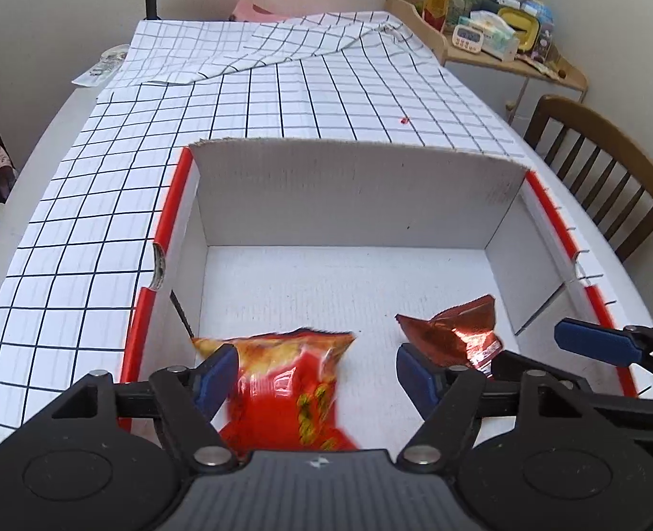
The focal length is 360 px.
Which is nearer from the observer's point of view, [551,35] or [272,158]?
[272,158]

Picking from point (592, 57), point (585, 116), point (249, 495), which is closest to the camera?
point (249, 495)

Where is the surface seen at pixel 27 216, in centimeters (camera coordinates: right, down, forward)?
(-35.9, -5.9, 31.4)

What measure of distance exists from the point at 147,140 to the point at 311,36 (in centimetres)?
47.3

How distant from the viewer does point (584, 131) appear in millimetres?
695

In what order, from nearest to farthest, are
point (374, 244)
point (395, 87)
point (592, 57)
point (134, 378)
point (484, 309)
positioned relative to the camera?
point (134, 378)
point (484, 309)
point (374, 244)
point (395, 87)
point (592, 57)

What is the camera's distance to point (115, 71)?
557mm

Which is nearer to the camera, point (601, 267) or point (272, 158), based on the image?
point (272, 158)

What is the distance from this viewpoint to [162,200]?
1.142 ft

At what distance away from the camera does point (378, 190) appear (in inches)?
11.05

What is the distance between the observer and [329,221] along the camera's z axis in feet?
0.994

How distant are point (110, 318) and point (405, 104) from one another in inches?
20.48

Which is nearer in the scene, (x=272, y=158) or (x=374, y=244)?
(x=272, y=158)

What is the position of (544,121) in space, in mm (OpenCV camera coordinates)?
(567, -372, 747)

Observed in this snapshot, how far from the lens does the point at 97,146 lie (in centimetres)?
40.0

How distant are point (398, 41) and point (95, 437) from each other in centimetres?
87.2

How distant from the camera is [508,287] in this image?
30.2 centimetres

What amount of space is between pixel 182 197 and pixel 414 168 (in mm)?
173

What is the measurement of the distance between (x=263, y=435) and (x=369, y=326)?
139 millimetres

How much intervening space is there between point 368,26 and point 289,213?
661mm

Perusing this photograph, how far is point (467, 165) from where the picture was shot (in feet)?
0.871

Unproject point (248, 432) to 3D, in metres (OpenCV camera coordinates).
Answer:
(-0.040, 0.087, 0.168)

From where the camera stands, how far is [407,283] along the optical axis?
0.313 meters
